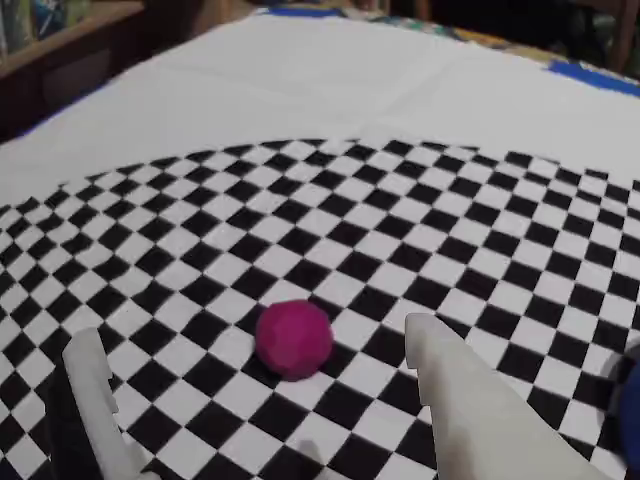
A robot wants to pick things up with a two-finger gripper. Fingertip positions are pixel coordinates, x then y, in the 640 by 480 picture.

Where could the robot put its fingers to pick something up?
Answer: [[222, 351], [375, 354]]

